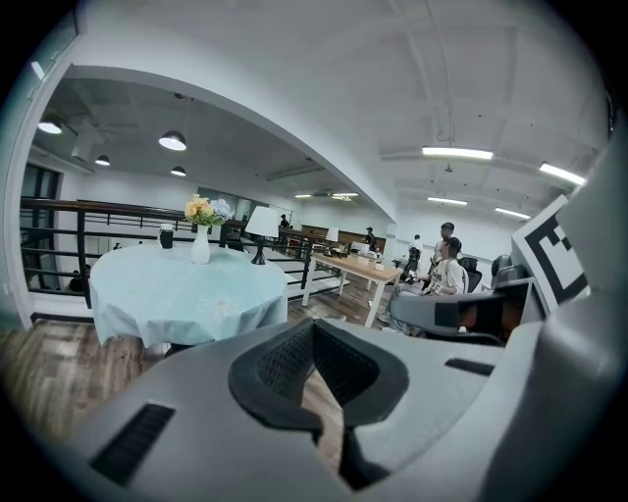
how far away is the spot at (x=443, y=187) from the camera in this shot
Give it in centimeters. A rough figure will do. 384 cm
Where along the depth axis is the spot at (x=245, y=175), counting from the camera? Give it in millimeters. 5200 mm
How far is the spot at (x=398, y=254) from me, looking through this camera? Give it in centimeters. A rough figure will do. 538 cm
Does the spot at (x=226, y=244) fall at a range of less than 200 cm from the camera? yes
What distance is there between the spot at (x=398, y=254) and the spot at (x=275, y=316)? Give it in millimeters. 5990 mm
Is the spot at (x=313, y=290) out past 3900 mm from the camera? no
